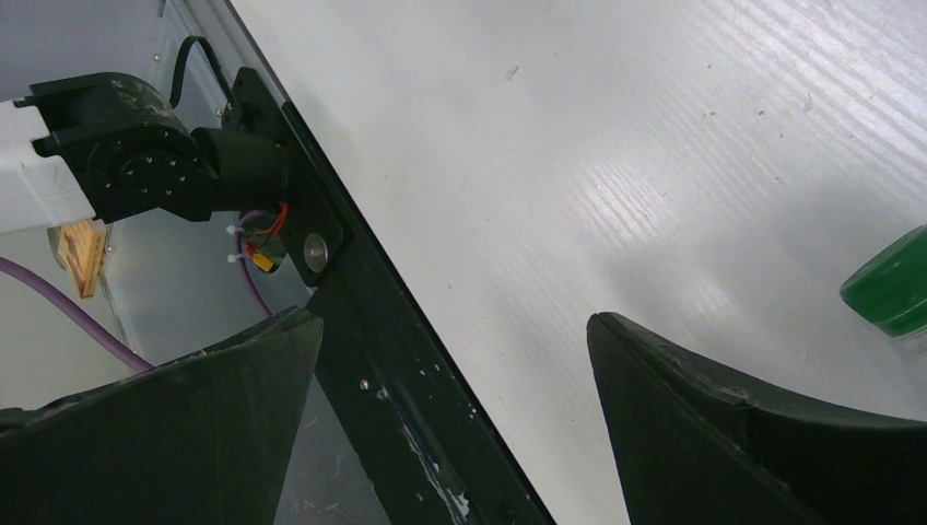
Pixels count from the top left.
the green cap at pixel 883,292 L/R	right
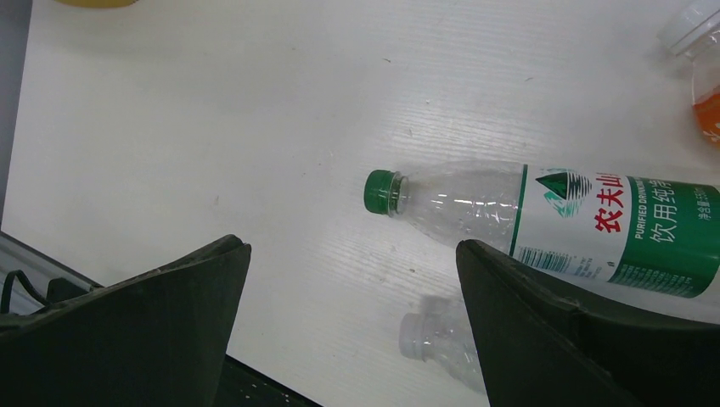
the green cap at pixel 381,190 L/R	right
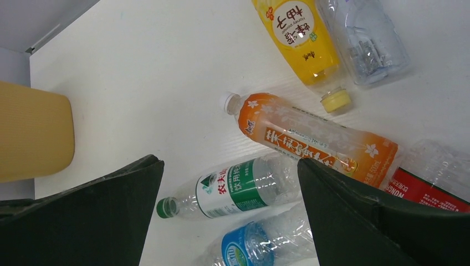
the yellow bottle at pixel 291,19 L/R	right
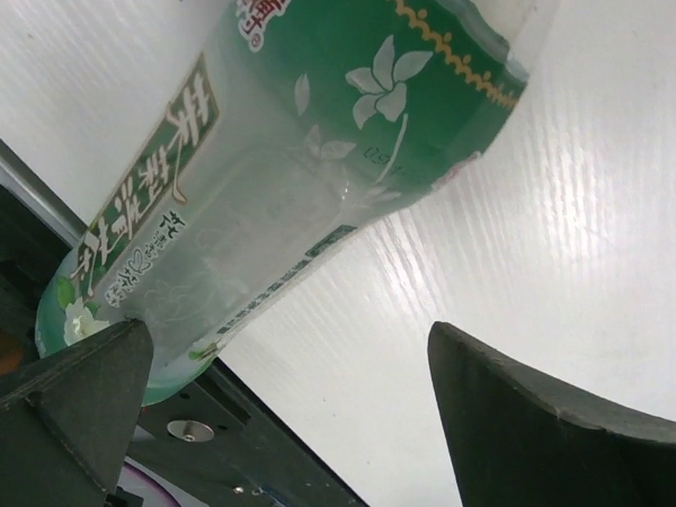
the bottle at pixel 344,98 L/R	right
